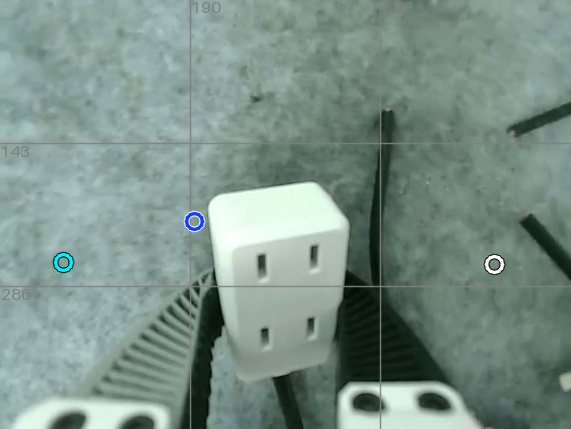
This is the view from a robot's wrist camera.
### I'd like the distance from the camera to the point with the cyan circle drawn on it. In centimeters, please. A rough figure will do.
12cm.

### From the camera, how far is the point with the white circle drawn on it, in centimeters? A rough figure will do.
14cm.

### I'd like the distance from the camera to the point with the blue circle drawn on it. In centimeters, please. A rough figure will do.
13cm.

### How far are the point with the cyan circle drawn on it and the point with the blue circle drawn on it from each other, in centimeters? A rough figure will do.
4cm.

